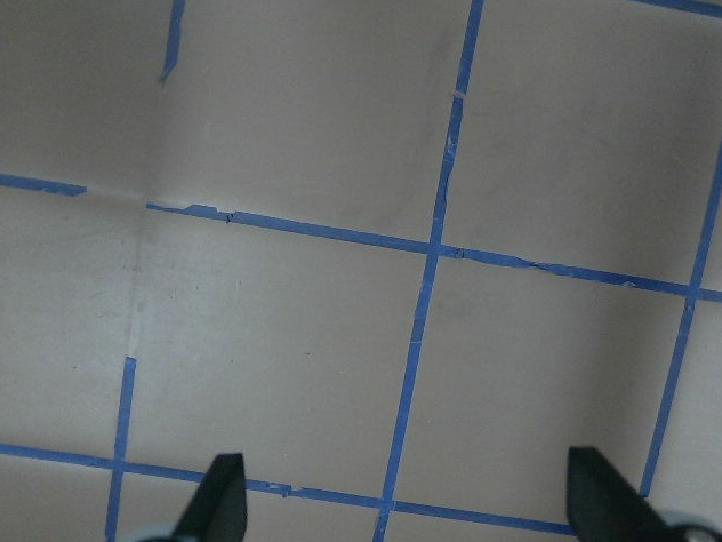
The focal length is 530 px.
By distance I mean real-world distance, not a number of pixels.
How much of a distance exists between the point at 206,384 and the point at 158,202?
0.542 feet

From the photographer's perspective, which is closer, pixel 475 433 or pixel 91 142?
pixel 91 142

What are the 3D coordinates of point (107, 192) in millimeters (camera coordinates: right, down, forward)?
(-216, -67, 455)

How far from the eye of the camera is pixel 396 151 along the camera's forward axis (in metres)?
0.456

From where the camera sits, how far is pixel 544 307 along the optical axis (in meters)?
0.474

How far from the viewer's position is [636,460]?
0.492 metres

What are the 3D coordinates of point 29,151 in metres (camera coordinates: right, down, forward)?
(-0.281, -0.101, 0.450)

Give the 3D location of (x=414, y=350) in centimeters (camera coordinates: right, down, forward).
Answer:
(4.8, 7.1, 47.6)

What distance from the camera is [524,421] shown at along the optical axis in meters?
0.486

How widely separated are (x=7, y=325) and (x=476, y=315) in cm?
41.4

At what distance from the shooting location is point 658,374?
483mm

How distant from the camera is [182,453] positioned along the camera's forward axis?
0.483 meters

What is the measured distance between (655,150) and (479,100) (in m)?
0.160

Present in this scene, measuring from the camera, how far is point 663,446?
49.1cm

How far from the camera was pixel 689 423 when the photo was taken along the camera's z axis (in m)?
0.489

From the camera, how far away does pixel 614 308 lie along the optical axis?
47.5 centimetres

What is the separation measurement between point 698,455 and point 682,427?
0.033 meters

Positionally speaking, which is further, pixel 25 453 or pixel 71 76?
pixel 25 453

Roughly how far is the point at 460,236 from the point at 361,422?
190 mm

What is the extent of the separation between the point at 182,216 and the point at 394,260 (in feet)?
0.615

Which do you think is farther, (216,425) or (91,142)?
(216,425)
